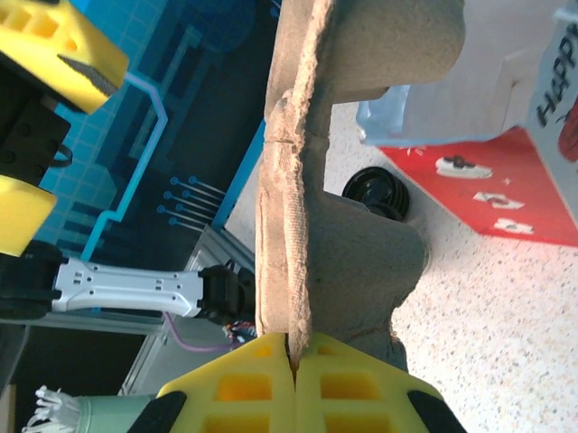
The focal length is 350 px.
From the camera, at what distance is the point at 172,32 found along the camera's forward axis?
0.70 m

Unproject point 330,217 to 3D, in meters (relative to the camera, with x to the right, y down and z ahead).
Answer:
(0.010, -0.001, 0.090)

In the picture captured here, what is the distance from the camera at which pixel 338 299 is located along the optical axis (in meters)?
0.09

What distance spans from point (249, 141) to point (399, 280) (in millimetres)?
826

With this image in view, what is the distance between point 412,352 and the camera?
1.468 ft

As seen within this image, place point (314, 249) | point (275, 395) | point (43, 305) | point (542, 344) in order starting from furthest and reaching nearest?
point (43, 305), point (542, 344), point (314, 249), point (275, 395)

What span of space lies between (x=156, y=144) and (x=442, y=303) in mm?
636

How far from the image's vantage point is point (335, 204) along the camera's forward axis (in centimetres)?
9.4

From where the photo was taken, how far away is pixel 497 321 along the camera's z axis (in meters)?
0.39

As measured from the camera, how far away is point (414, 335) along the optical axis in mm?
452

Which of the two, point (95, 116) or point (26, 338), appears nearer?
point (95, 116)

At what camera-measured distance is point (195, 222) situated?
88.3 centimetres

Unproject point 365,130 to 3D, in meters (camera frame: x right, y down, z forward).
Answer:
(0.057, -0.069, 0.270)

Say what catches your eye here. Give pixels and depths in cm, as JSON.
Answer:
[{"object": "carrier", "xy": [289, 225], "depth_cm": 7.6}]

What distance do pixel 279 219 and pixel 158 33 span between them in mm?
753

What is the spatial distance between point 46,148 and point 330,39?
18.1 cm

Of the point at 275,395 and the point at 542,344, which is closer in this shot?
the point at 275,395

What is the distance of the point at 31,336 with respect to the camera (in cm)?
209.5
